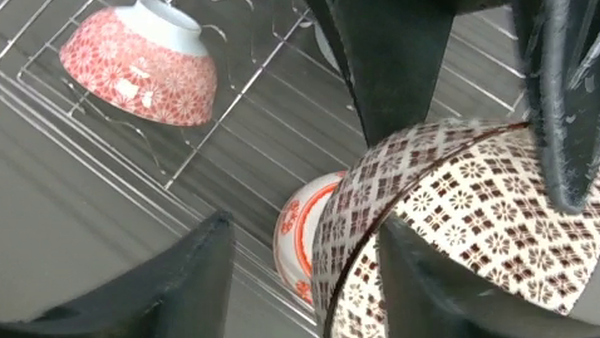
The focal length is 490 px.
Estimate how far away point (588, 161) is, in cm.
13.8
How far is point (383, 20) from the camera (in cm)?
19.7
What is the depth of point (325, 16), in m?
0.19
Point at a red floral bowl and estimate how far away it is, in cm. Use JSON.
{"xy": [142, 64], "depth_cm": 31.8}
